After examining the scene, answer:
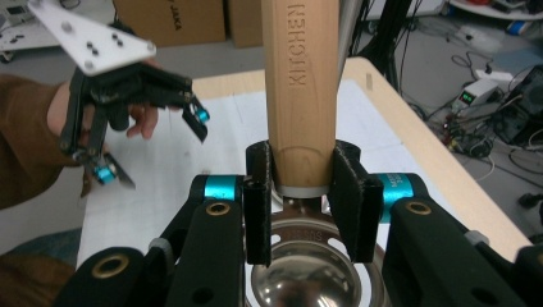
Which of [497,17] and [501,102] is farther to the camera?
[497,17]

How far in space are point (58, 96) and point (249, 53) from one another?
166.1cm

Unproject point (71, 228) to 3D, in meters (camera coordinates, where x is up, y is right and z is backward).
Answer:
(-0.286, -0.760, -1.048)

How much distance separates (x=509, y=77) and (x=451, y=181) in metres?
1.87

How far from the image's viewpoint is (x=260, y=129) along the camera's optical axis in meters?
0.49

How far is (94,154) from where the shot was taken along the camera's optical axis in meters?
0.26

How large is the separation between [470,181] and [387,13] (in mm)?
967

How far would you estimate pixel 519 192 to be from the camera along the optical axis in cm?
124.3

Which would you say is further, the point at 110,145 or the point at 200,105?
the point at 110,145

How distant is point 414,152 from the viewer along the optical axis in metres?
0.49

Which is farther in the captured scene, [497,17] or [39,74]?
[497,17]

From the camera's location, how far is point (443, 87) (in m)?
1.73

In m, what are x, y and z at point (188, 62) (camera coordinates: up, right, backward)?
(0.577, -0.520, -1.756)

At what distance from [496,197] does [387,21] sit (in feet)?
2.99

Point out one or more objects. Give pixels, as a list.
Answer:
- handle (301, 82)

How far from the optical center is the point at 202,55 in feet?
5.93

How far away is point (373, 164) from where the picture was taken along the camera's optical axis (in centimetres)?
45.1

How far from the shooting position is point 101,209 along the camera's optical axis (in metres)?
0.38
